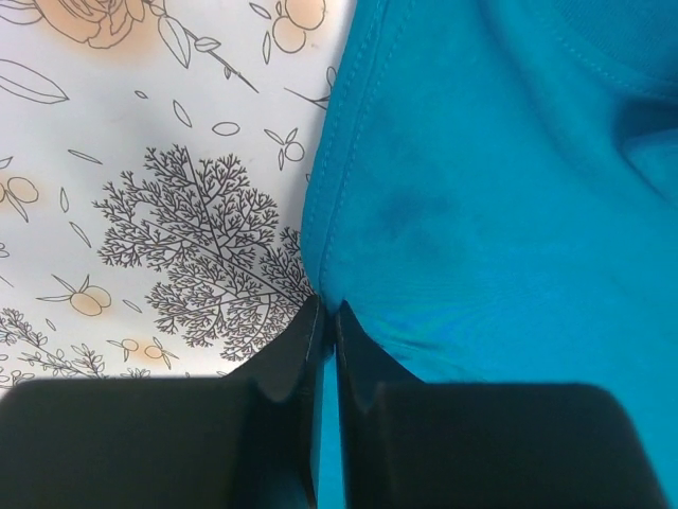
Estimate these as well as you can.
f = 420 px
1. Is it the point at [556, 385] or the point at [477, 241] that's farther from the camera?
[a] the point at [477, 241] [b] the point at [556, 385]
a
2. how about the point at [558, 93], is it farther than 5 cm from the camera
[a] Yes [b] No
a
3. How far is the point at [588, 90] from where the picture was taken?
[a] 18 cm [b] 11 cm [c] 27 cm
b
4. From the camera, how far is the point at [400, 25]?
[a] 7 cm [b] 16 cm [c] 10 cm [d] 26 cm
c
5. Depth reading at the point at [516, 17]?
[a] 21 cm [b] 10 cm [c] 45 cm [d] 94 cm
b
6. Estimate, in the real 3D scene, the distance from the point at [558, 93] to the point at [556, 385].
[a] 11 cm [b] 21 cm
a
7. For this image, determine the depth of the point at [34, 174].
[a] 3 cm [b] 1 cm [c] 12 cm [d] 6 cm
c
